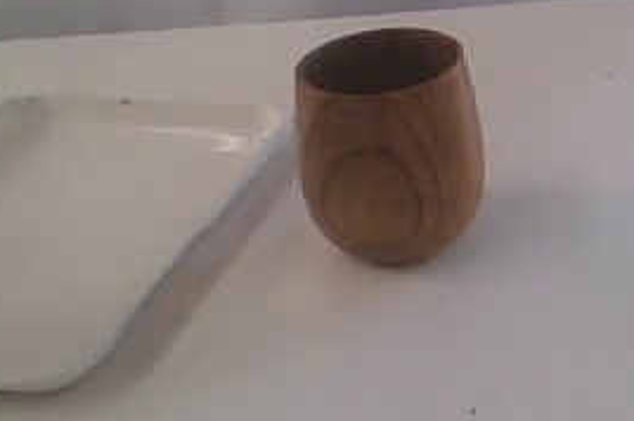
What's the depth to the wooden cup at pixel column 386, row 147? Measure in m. Approximately 0.443 m
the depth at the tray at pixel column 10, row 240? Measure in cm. Approximately 54.4 cm
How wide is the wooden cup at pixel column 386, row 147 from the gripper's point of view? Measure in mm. Approximately 74 mm
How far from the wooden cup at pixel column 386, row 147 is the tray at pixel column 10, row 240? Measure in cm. Approximately 20.2 cm
